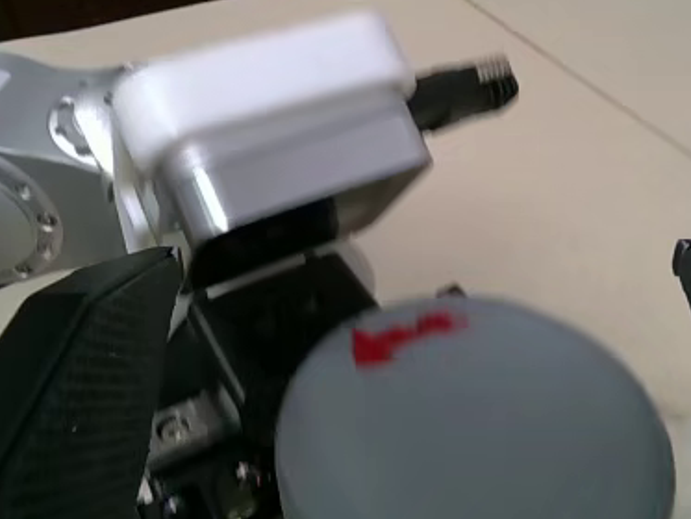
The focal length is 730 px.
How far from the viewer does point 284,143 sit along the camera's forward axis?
0.347 ft

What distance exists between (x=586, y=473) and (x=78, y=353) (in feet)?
0.185

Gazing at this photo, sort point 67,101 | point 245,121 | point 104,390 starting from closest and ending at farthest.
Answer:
point 104,390, point 245,121, point 67,101

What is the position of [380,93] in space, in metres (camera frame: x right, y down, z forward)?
(0.005, -0.026, 0.111)

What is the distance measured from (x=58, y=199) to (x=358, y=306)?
0.329 ft

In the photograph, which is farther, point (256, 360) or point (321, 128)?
point (256, 360)

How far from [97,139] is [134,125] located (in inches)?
3.99

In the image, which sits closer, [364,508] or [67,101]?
[364,508]

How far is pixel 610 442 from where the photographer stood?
87 millimetres

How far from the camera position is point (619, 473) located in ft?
0.275

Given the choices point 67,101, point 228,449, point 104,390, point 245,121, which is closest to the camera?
point 104,390

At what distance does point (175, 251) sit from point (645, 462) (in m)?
0.066

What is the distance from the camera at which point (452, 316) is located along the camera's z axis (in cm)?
10.3

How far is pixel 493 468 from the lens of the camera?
84mm

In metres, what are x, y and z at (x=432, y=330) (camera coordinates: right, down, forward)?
(0.012, 0.010, 0.102)

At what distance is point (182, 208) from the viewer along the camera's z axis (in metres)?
0.105

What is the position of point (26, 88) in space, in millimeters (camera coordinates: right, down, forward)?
(-91, -49, 209)

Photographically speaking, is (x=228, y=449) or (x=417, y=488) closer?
(x=417, y=488)

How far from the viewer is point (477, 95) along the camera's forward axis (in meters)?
0.147

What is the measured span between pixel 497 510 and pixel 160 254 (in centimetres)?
5.1

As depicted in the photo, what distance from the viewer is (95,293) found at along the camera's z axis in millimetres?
79

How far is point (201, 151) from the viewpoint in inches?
4.07
